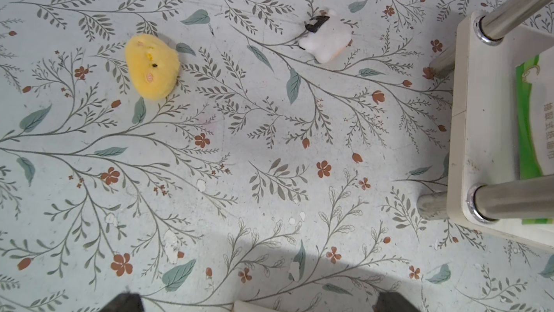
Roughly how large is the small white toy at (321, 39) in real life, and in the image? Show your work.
Physical size ≈ 4.5 cm
Opposite edges: (309, 52), (340, 21)
Size in the image = √((340 − 309)² + (52 − 21)²) = 44 px
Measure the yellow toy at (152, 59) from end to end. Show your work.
Physical size ≈ 6.0 cm
Opposite edges: (146, 34), (162, 98)
Size in the image = √((162 − 146)² + (98 − 34)²) = 66 px
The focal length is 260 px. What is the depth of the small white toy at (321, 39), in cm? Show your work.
Distance from the camera = focal length × physical size / size in the image = 260 × 4.5 / 44 = 26.6 cm
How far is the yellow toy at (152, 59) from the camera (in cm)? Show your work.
Distance from the camera = focal length × physical size / size in the image = 260 × 6.0 / 66 = 23.6 cm
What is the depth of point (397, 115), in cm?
29.0
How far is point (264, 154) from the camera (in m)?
0.264
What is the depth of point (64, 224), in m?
0.231
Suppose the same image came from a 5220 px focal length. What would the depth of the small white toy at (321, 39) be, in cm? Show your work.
Distance from the camera = focal length × physical size / size in the image = 5220 × 4.5 / 44 = 533.9 cm
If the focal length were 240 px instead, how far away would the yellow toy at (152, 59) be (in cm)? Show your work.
Distance from the camera = focal length × physical size / size in the image = 240 × 6.0 / 66 = 21.8 cm
